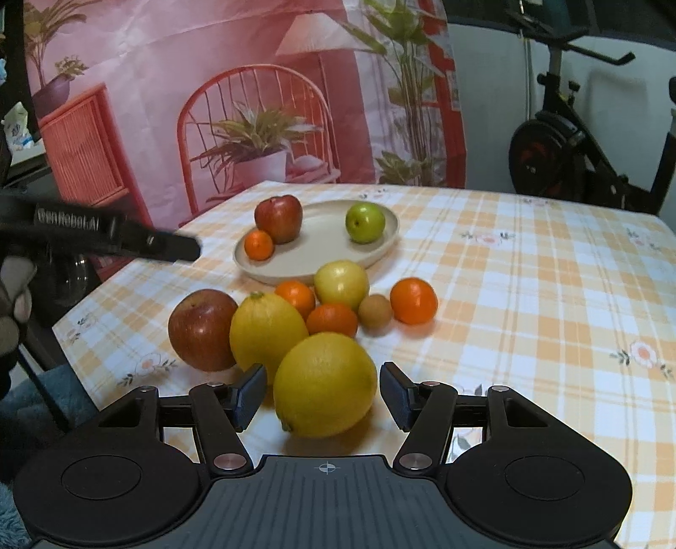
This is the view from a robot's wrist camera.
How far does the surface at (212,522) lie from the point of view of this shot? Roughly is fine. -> Approx. 4 centimeters
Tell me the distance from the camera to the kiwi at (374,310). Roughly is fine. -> Approx. 24 centimeters
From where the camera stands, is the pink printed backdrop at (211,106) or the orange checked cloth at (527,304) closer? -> The orange checked cloth
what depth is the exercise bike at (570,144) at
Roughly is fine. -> Approx. 81 centimeters
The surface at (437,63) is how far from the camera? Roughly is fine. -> Approx. 76 centimeters
